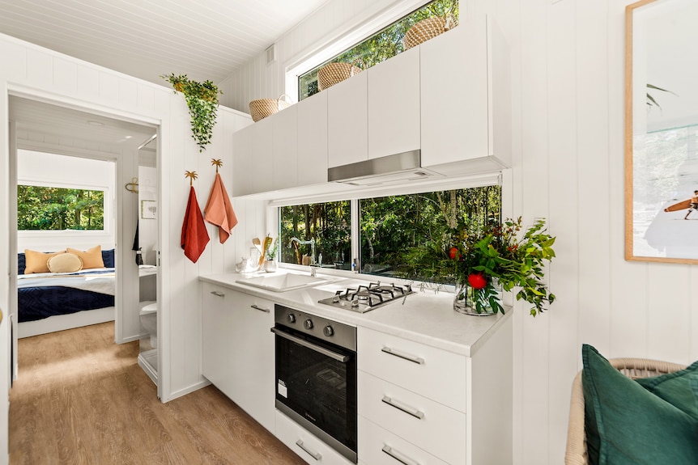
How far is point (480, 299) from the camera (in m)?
1.427
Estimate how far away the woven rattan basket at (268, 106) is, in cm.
251.4
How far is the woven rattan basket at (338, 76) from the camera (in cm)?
198.8
